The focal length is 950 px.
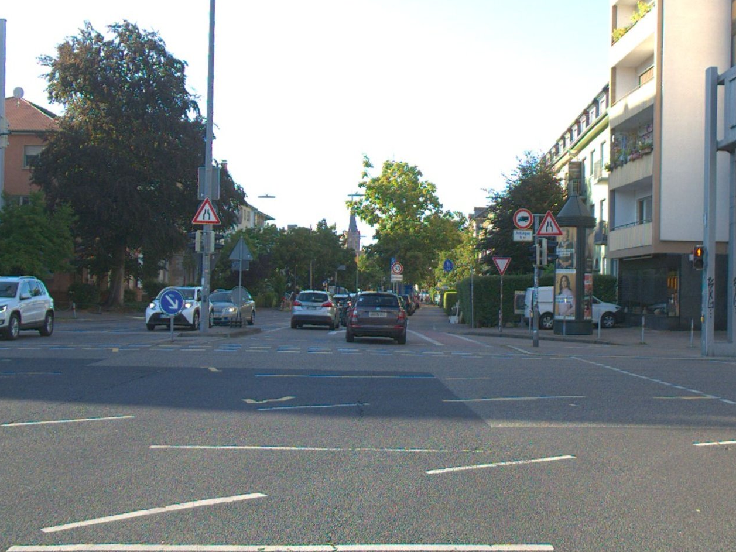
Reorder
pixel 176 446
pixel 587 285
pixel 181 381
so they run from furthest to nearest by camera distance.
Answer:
pixel 587 285 > pixel 181 381 > pixel 176 446

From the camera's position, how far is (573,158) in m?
60.8

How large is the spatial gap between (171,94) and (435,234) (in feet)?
62.3

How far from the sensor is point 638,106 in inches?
1592

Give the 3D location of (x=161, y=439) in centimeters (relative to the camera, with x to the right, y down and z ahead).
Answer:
(-186, 140, 862)

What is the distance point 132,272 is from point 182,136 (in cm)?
980

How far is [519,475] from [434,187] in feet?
187

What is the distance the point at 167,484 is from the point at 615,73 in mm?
41679

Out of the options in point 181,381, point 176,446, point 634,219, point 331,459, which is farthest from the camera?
point 634,219

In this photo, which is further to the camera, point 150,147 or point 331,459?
point 150,147

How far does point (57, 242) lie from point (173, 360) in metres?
37.4

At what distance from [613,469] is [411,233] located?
5505cm

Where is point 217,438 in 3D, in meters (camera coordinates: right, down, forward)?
(-1.37, 1.41, 8.72)

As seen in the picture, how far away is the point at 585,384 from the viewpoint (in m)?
14.3

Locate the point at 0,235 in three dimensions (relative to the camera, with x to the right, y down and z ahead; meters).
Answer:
(-19.78, -2.12, 51.95)

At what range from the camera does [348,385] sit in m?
13.6

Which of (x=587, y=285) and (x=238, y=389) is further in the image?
(x=587, y=285)

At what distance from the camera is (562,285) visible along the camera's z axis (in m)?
36.6

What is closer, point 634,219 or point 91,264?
point 634,219

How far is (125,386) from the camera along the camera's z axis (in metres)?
13.1

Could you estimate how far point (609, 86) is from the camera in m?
45.0

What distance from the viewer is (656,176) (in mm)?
38057

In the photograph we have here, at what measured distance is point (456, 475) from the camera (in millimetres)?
7211
